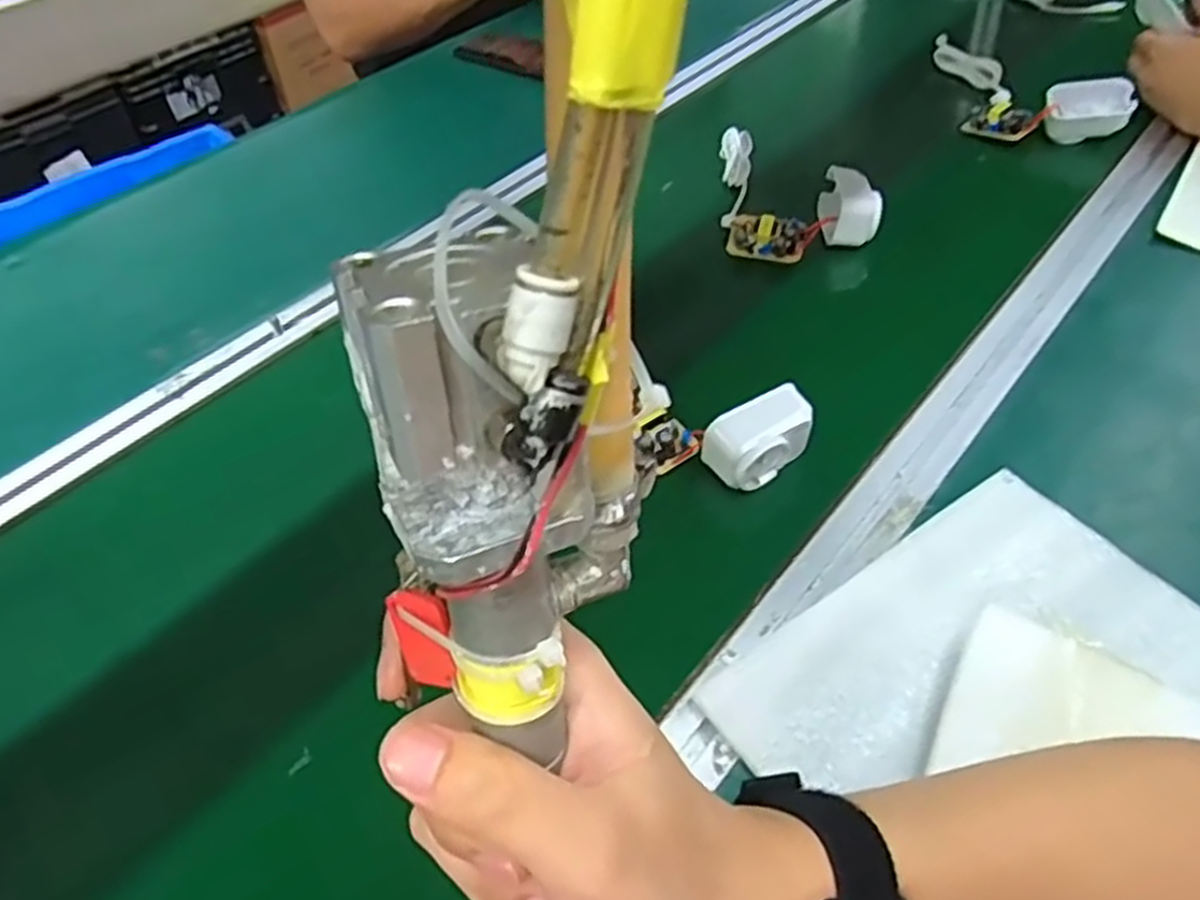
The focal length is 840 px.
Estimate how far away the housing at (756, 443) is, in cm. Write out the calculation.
Edges: (714, 473), (805, 398)
Real size ≈ 7.3 cm
Apparent size = √((805 − 714)² + (473 − 398)²) = 118 px
Distance from the camera = focal length × real size ÷ apparent size = 840 × 7.3 ÷ 118 = 52.0 cm
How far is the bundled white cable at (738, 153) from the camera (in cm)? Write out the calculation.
Edges: (738, 127), (732, 187)
Real size ≈ 5.7 cm
Apparent size = √((738 − 732)² + (187 − 127)²) = 60 px
Distance from the camera = focal length × real size ÷ apparent size = 840 × 5.7 ÷ 60 = 79.8 cm
